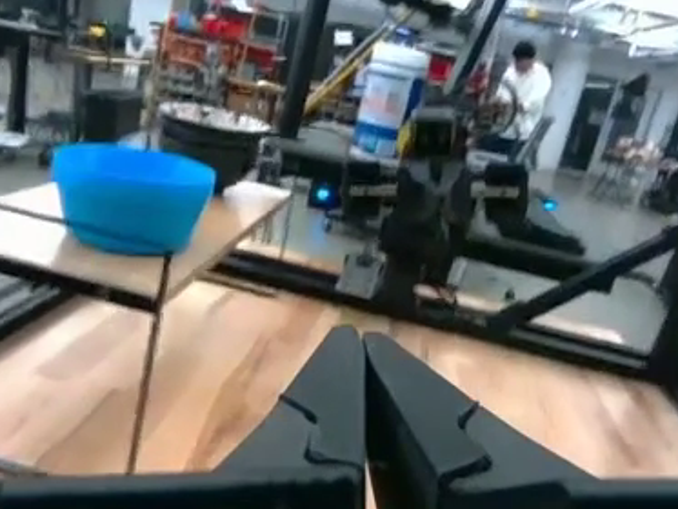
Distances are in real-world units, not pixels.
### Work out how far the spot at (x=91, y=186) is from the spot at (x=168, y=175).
approximately 8.8cm

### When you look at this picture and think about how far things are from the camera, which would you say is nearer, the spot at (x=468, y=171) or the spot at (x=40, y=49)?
the spot at (x=468, y=171)

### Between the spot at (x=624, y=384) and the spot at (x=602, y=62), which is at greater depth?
the spot at (x=602, y=62)

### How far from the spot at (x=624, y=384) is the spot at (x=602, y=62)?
approximately 357.4cm

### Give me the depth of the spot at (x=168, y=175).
approximately 48.9cm

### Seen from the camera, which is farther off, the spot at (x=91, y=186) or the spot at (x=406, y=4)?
the spot at (x=406, y=4)

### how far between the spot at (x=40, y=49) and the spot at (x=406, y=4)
approximately 296.7cm

